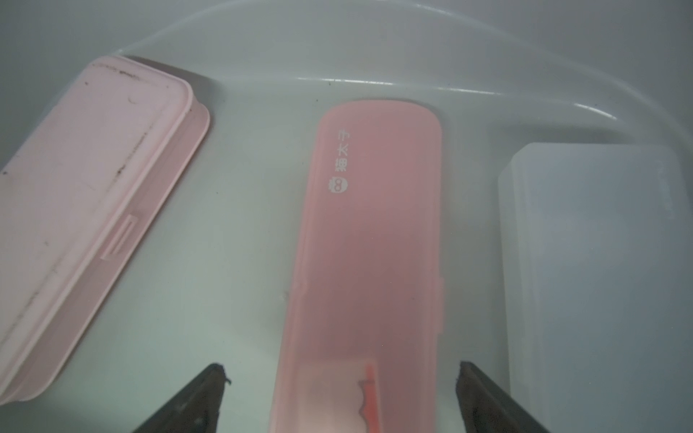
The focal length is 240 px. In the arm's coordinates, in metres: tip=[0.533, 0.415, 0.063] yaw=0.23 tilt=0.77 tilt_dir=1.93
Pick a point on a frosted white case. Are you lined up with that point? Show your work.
Frosted white case: pixel (592, 262)
Going straight down, the gripper lands at: (351, 351)
Offset right in the picture ≈ 0.121 m
Offset up in the picture ≈ 0.042 m
Picture right, in the arm's axes = (cos(yaw), sin(yaw)) = (cos(0.23), sin(0.23)) = (0.974, 0.228)
Picture up, in the arm's axes = (-sin(yaw), cos(yaw)) = (-0.228, 0.974)
Move = offset right · picture right + offset up · picture up = 0.121 · (0.974, 0.228) + 0.042 · (-0.228, 0.974) = (0.108, 0.068) m
Target = tip + move = (0.533, 0.415) + (0.108, 0.068) = (0.641, 0.483) m
Distance to move = √(0.108² + 0.068²) = 0.128 m
Lined up (within 0.02 m)? 0.128 ≥ 0.02, so no
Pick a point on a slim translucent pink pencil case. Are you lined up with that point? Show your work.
Slim translucent pink pencil case: pixel (374, 224)
Going straight down, the gripper lands at: (351, 351)
Offset right in the picture ≈ 0.014 m
Offset up in the picture ≈ 0.063 m
Picture right, in the arm's axes = (cos(yaw), sin(yaw)) = (cos(0.23), sin(0.23)) = (0.974, 0.228)
Picture up, in the arm's axes = (-sin(yaw), cos(yaw)) = (-0.228, 0.974)
Move = offset right · picture right + offset up · picture up = 0.014 · (0.974, 0.228) + 0.063 · (-0.228, 0.974) = (-0.001, 0.065) m
Target = tip + move = (0.533, 0.415) + (-0.001, 0.065) = (0.532, 0.480) m
Distance to move = √((-0.001)² + 0.065²) = 0.065 m
Lined up (within 0.02 m)? 0.065 ≥ 0.02, so no
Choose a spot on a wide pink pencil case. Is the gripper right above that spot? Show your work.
Wide pink pencil case: pixel (94, 188)
Going straight down, the gripper lands at: (351, 351)
Offset right in the picture ≈ -0.147 m
Offset up in the picture ≈ 0.082 m
Picture right, in the arm's axes = (cos(yaw), sin(yaw)) = (cos(0.23), sin(0.23)) = (0.974, 0.228)
Picture up, in the arm's axes = (-sin(yaw), cos(yaw)) = (-0.228, 0.974)
Move = offset right · picture right + offset up · picture up = -0.147 · (0.974, 0.228) + 0.082 · (-0.228, 0.974) = (-0.162, 0.046) m
Target = tip + move = (0.533, 0.415) + (-0.162, 0.046) = (0.371, 0.461) m
Distance to move = √((-0.162)² + 0.046²) = 0.168 m
Lined up (within 0.02 m)? 0.168 ≥ 0.02, so no
